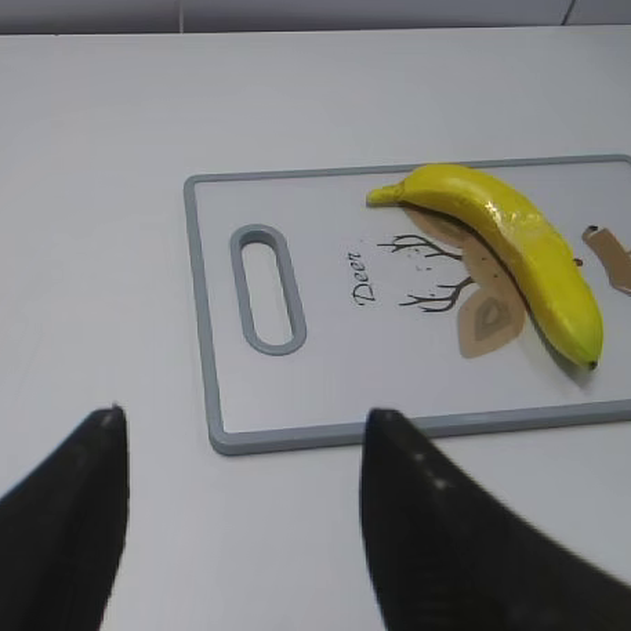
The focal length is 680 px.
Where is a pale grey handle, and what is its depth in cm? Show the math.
Position in the image: (257, 234)
Opposite edges: (238, 295), (296, 284)
Span in pixels = √((296 - 238)² + (295 - 284)²) = 59 px
Real span ≈ 4.0 cm
Distance = focal length · real span / span in pixels = 680 · 4.0 / 59 = 46.1 cm
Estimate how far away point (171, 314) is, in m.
0.441
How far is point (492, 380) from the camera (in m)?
0.407
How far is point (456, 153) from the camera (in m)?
0.557
